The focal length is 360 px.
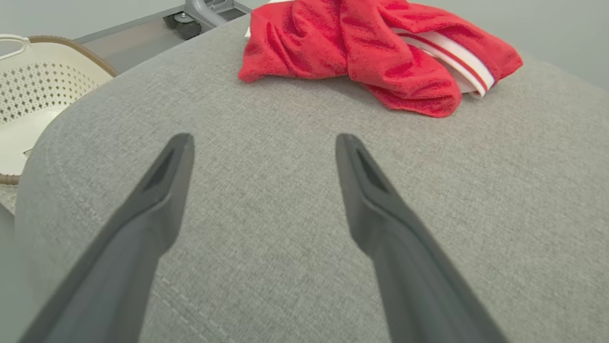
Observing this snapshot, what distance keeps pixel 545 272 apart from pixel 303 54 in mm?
200

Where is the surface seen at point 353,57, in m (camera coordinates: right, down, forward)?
(0.036, -0.083, 0.261)

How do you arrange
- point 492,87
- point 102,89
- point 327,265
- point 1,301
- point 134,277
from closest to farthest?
1. point 134,277
2. point 327,265
3. point 102,89
4. point 492,87
5. point 1,301

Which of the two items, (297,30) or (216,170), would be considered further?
(297,30)

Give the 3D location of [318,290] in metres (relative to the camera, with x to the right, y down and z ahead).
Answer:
(0.006, 0.060, 0.192)

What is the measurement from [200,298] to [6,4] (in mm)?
657

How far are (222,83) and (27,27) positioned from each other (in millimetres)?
565

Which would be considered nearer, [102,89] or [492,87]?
[102,89]

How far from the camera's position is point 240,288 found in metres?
0.185

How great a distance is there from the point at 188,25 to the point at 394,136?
2.663 ft

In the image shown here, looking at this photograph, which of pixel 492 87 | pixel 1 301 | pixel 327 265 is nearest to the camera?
pixel 327 265

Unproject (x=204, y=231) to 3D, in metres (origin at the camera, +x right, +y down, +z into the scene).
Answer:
(-0.055, 0.033, 0.196)

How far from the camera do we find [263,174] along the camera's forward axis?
221mm

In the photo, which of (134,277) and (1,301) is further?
(1,301)

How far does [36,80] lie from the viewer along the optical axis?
1.835 ft

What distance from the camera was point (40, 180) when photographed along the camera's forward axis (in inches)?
8.46

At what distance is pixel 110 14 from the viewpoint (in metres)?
0.693

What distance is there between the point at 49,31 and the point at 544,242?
31.26 inches

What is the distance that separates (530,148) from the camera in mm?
292

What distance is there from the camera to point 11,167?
0.535 meters

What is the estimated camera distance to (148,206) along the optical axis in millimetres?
76

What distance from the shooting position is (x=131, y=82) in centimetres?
25.8

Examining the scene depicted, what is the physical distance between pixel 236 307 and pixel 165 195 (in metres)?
0.118
